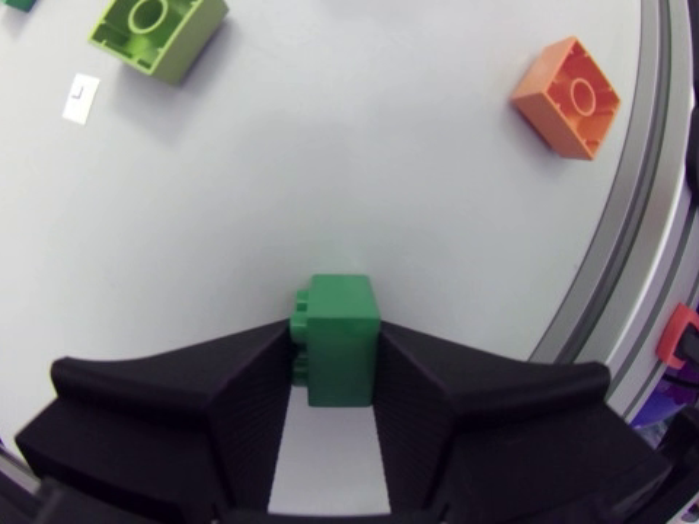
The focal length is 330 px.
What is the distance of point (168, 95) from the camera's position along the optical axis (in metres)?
0.09

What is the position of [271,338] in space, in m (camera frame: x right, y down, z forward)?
(-0.019, 0.019, 0.077)

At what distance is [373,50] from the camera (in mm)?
90

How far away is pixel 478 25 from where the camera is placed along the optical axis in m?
0.09

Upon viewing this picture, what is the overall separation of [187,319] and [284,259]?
0.149 ft

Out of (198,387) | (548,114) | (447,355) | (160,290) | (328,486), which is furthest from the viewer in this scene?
(328,486)

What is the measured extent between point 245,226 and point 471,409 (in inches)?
3.48

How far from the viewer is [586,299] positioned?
11.4cm

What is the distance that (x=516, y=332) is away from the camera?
0.423ft

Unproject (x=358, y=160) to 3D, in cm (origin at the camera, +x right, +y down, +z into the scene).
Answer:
(0.3, -3.2, 10.1)

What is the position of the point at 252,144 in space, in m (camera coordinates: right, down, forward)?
(-0.030, -0.037, 0.096)

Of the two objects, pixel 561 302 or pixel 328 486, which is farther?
pixel 328 486

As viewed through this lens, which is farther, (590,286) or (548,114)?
(590,286)

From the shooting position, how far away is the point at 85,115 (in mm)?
84

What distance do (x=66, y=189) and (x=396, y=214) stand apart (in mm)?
128

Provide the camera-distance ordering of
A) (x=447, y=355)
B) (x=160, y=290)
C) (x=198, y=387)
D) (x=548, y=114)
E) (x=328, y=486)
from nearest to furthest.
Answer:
(x=198, y=387)
(x=447, y=355)
(x=548, y=114)
(x=160, y=290)
(x=328, y=486)

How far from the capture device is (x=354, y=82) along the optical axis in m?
0.09

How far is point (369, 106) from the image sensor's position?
0.316 ft

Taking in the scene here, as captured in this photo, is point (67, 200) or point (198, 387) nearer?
point (198, 387)

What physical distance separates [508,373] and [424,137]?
0.257ft

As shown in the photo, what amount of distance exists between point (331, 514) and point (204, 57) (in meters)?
0.25

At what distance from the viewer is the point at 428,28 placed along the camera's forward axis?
3.51 inches

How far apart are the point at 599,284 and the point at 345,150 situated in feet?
0.38
